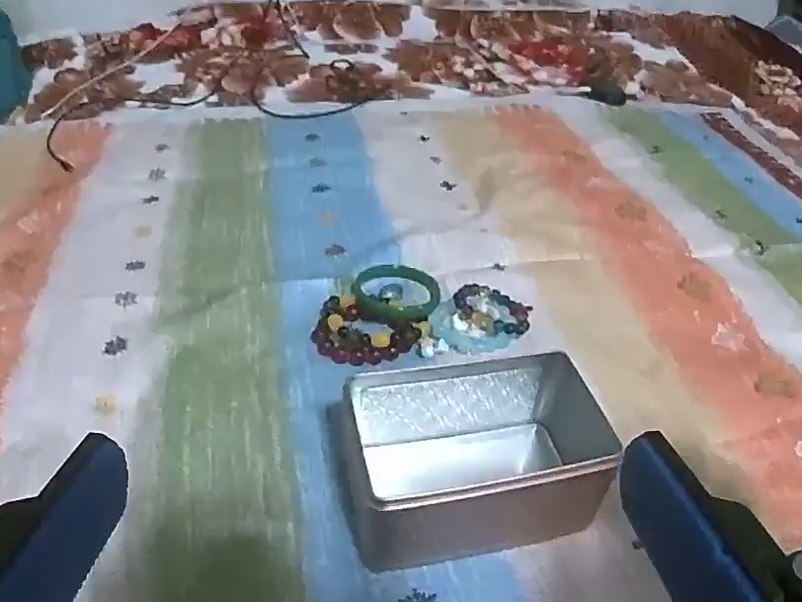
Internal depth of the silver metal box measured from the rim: 6 cm
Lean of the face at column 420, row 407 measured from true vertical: 7°
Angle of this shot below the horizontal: 39°
